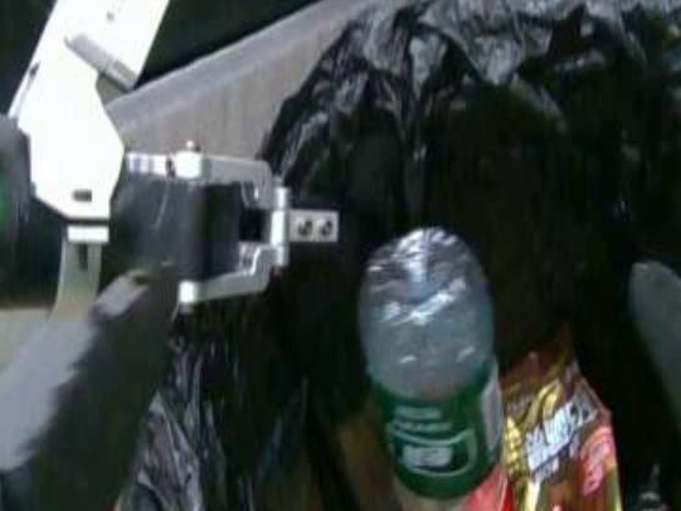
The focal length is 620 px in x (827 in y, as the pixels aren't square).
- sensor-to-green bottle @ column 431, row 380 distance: 0.245 m
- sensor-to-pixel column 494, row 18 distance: 0.251 m
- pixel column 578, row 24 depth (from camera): 0.238 m
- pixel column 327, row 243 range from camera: 0.270 m
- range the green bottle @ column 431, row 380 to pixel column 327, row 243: 0.064 m
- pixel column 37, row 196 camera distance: 0.192 m
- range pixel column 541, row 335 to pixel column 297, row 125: 0.170 m
